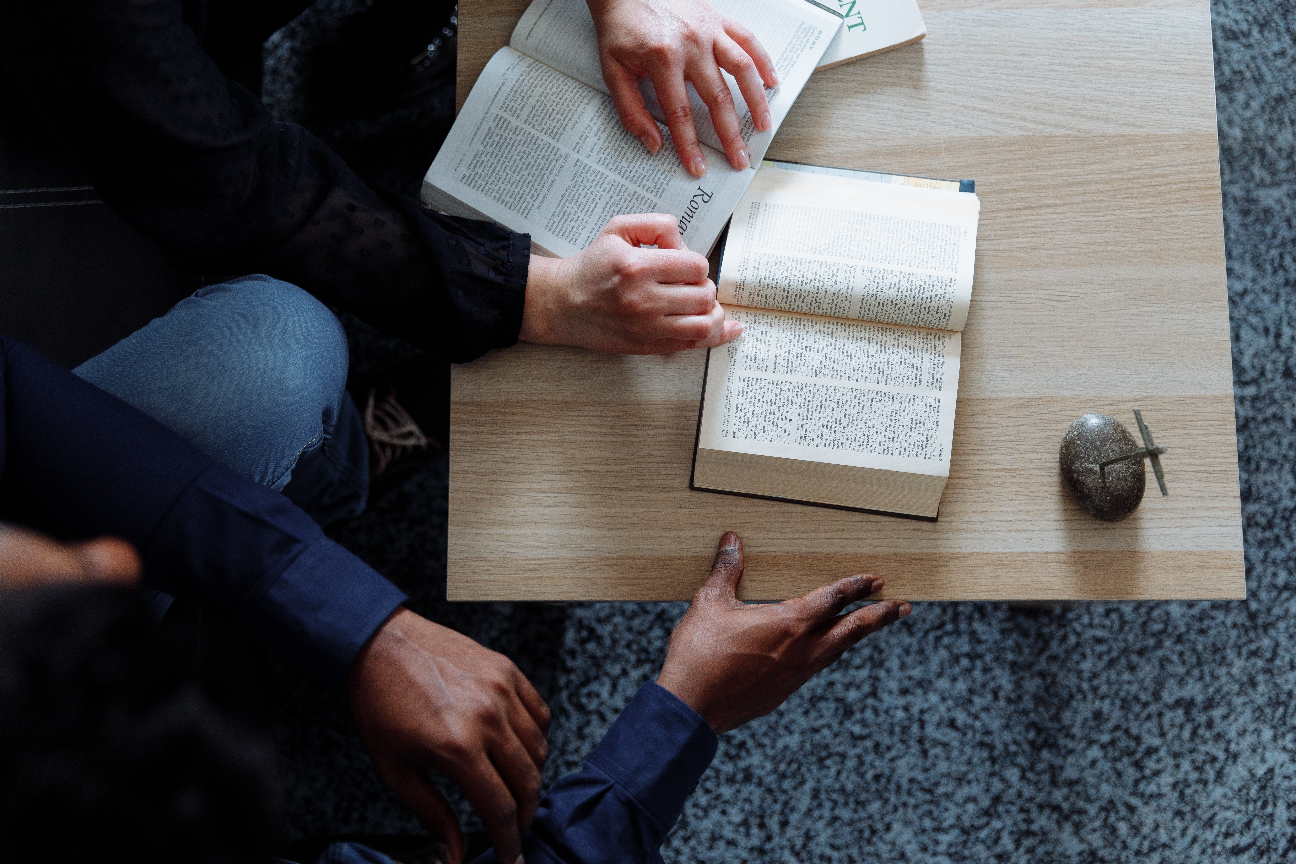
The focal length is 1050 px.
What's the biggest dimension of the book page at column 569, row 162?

209 mm

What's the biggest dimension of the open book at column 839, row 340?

234 mm

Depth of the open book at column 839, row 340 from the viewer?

739 mm

